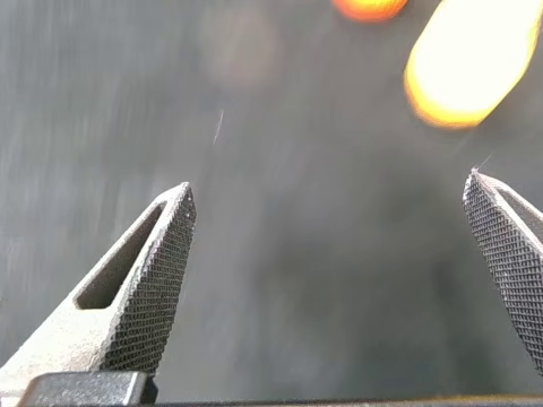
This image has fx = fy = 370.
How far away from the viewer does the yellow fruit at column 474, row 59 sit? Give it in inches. 8.3 in
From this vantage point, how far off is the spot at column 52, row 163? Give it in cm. 25.5 cm
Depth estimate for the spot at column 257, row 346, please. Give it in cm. 19.1 cm
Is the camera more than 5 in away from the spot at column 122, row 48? yes
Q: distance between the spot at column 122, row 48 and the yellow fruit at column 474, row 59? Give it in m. 0.258 m
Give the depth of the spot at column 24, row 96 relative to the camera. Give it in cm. 28.3 cm
